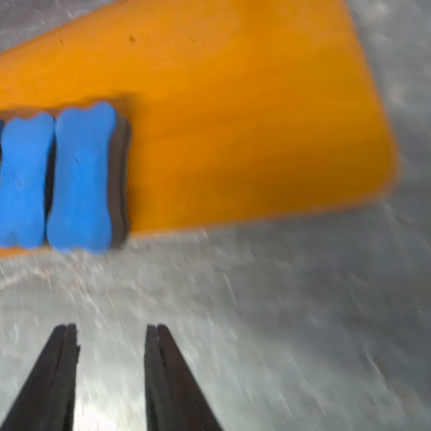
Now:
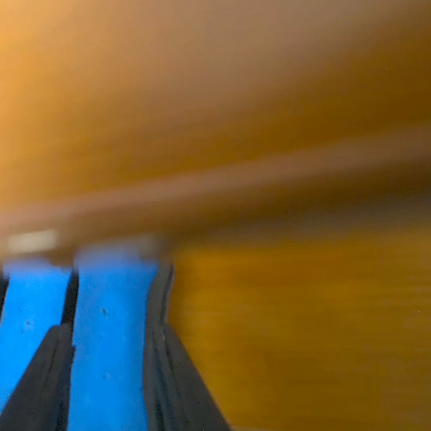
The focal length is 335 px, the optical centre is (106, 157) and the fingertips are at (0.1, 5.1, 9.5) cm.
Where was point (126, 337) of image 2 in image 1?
[94, 174]
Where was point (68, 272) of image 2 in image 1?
[48, 141]
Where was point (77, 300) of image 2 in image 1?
[56, 158]
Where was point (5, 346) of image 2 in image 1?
[3, 202]
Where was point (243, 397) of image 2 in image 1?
[180, 206]
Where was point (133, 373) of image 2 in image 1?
[100, 194]
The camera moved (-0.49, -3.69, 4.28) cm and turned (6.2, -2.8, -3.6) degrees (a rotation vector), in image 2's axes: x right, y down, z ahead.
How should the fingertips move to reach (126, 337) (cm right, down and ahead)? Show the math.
In image 1: (94, 174)
Lens distortion: small
With the camera's turn undone = (94, 174) rotated by (-6.2, 2.8, 3.6) degrees = (108, 210)
Shift in y = 210 − 337 = -127 px
Pixels from centre = 210 − 157 = 53 px
Depth = (focal length × move down − pixels from centre × move ahead) ÷ shift = (335 × (-3.69) − 53 × 4.28) ÷ (-127) = (-1236.15 − 226.84) ÷ (-127) = -1462.99 ÷ (-127) = 11.5 cm
Right of the camera ≈ 0.7 cm
Down from the camera ≈ 5.8 cm
From the fingertips = (right, down, depth) − fingertips = (0.7, 5.8, 11.5) − (0.1, 5.1, 9.5) = (0.6, 0.7, 2.0) cm
Would the fingertips close on that exact spot? no
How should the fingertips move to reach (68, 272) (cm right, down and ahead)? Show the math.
In image 1: (48, 141)
Lens distortion: small, but non-square pixels can throw off triangulation
Depth by eye ≈ 14.2 cm
Right of the camera ≈ -1.6 cm
Down from the camera ≈ 4.6 cm
From the fingertips = (right, down, depth) − fingertips = (-1.6, 4.6, 14.2) − (0.1, 5.1, 9.5) = (-1.7, -0.5, 4.7) cm
Would the fingertips close on that exact spot? no
